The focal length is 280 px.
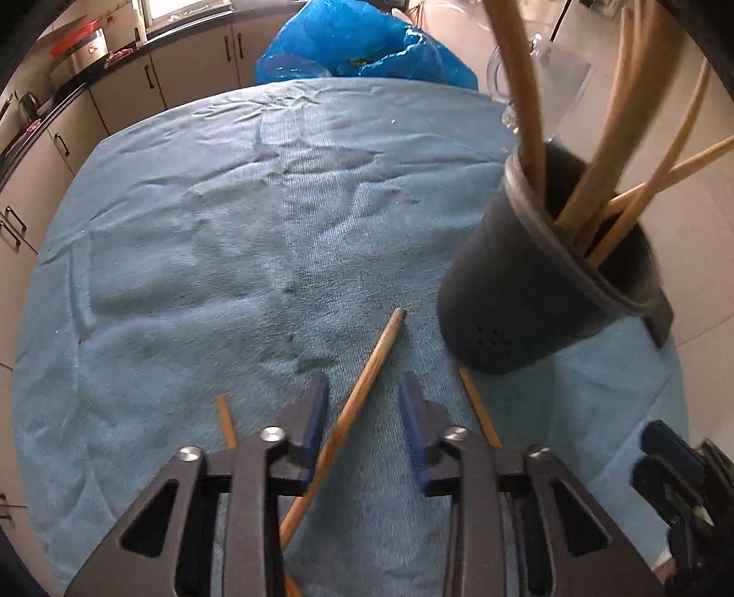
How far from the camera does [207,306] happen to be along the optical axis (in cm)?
14.7

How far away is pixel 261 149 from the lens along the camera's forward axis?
0.685ft

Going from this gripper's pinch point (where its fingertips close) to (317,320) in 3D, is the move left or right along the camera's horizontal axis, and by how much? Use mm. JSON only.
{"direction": "left", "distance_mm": 25}

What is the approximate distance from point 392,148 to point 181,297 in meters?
0.207

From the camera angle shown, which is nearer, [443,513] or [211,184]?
[443,513]

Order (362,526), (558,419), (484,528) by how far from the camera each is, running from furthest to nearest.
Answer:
(558,419) → (362,526) → (484,528)

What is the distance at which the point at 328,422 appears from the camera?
13.1 centimetres

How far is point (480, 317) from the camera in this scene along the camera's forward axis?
11.9 centimetres

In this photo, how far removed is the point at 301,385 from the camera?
136 millimetres

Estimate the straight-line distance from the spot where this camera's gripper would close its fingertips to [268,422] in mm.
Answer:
53

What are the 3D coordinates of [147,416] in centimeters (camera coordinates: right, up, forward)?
(-12.3, -6.1, 11.6)

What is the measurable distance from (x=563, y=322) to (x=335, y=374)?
0.352 feet

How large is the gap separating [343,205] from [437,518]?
7.91 inches

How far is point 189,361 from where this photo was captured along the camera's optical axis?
0.133 m

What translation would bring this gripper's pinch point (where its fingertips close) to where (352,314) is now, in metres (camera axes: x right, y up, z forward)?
(-0.007, 0.031, 0.024)

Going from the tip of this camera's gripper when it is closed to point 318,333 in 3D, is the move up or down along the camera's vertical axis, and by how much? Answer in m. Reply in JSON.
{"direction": "up", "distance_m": 0.021}

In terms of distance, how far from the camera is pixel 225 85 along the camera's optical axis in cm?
82.5

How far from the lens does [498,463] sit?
0.071 metres

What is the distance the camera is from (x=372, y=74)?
12.90 inches

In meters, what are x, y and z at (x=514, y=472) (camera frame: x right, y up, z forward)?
(0.045, -0.050, 0.065)

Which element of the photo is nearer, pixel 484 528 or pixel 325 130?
pixel 484 528

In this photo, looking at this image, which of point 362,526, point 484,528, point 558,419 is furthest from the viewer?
point 558,419

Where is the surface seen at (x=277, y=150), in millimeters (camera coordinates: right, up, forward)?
(-75, 135, 209)

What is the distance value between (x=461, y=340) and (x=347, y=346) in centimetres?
6.0

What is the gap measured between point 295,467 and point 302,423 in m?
0.017

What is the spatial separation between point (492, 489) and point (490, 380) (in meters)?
0.100
